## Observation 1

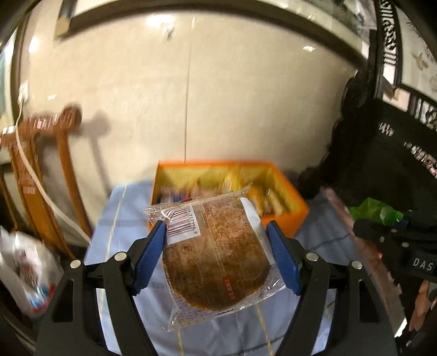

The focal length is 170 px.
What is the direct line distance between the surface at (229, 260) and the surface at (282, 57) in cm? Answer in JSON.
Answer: {"result_cm": 51.1}
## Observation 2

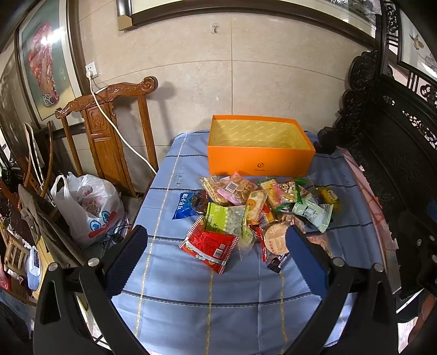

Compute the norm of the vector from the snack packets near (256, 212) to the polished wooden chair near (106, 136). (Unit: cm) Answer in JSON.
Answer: {"result_cm": 69.7}
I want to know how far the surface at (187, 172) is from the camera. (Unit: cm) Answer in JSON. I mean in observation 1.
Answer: {"result_cm": 46.8}
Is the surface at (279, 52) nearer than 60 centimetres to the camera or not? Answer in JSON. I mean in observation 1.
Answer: {"result": true}
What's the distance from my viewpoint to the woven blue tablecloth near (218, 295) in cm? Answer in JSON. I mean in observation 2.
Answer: {"result_cm": 30.1}
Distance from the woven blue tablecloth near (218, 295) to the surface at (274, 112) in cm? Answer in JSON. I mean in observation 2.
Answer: {"result_cm": 67.7}
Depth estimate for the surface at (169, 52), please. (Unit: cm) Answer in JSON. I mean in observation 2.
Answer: {"result_cm": 49.1}
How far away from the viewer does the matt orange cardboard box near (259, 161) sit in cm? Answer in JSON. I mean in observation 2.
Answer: {"result_cm": 49.5}
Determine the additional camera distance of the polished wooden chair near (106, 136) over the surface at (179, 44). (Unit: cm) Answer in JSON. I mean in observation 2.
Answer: {"result_cm": 15.9}
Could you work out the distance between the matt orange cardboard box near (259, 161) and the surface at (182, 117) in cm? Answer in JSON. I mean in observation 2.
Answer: {"result_cm": 41.8}
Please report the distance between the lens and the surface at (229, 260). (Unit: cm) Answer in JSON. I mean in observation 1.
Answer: {"result_cm": 9.4}
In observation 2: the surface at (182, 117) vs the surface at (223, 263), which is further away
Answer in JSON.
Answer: {"result": "surface at (182, 117)"}
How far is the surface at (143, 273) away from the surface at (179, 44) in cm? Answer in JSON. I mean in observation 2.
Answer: {"result_cm": 74.6}
